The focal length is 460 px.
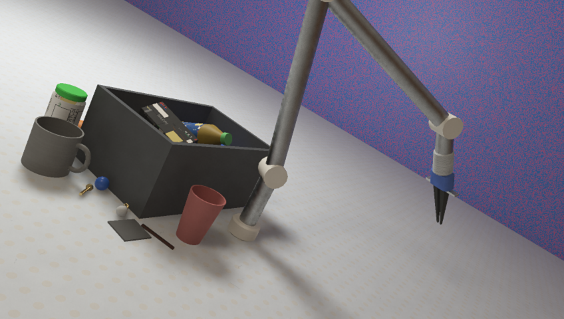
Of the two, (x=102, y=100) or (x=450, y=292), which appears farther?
(x=450, y=292)

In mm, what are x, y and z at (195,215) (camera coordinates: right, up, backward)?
(-167, -108, -880)

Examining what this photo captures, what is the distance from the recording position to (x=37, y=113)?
3.687 ft

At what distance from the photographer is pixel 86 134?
99.7 cm

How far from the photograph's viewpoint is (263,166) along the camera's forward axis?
1.001 metres

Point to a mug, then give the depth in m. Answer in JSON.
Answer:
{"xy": [54, 148], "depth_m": 0.867}

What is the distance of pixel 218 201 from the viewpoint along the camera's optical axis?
0.932m

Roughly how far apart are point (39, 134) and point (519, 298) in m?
1.606

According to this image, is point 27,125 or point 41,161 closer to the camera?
point 41,161

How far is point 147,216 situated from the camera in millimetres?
919

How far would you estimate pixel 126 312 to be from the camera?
658mm

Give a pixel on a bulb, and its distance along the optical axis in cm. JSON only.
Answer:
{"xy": [122, 210], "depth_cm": 87.0}

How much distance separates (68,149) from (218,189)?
33.2 cm

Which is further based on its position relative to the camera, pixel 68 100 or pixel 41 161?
pixel 68 100

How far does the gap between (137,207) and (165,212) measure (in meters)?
0.068

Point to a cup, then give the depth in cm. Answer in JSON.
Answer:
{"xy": [199, 214], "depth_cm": 87.8}

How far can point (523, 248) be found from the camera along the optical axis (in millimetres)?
2508

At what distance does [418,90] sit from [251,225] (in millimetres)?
476

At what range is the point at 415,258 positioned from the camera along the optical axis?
1478 mm

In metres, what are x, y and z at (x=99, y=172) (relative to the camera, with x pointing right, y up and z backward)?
(-0.387, -0.028, -0.970)
